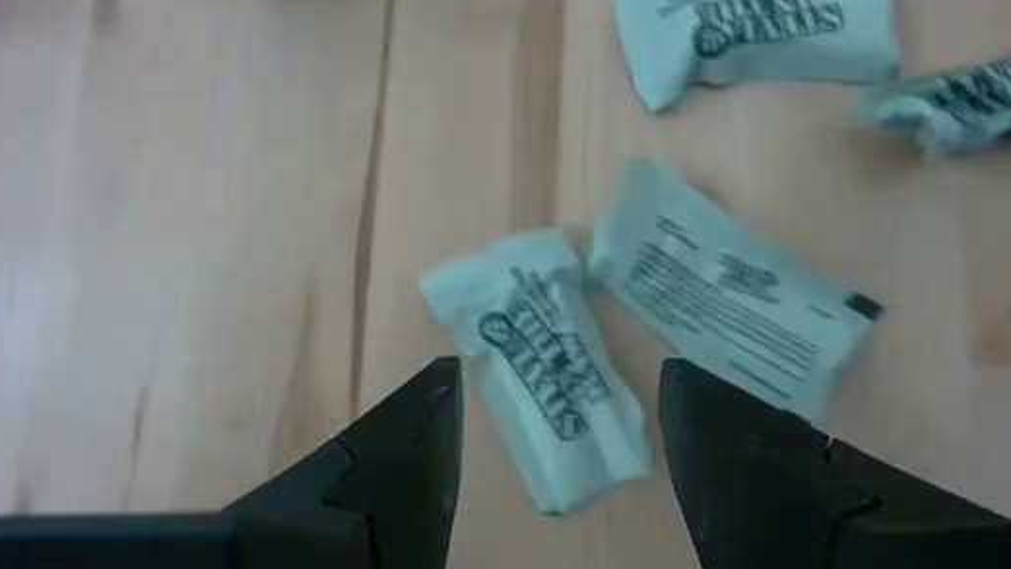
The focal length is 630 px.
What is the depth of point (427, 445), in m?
0.077
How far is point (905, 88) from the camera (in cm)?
12.8
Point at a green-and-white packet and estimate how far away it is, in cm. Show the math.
Location: (503, 296)
Edges: (488, 249), (608, 489)
Size in pixels = √((608 − 488)² + (489 − 249)²) = 268 px
Actual size ≈ 5.8 cm
Depth = focal length × actual size ÷ size in pixels = 630 × 5.8 ÷ 268 = 13.6 cm
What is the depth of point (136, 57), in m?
0.168
